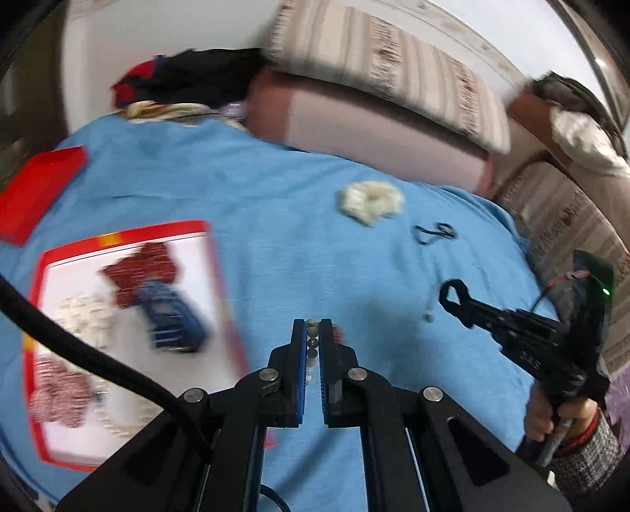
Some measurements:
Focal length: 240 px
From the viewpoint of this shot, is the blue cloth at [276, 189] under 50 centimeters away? Yes
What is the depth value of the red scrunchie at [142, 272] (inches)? Around 8 inches
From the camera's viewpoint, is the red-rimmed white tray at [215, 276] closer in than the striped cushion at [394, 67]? Yes
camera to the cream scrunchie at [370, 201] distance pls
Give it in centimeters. Around 40 centimeters
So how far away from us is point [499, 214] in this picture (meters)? Around 0.60 meters
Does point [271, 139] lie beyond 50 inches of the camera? No
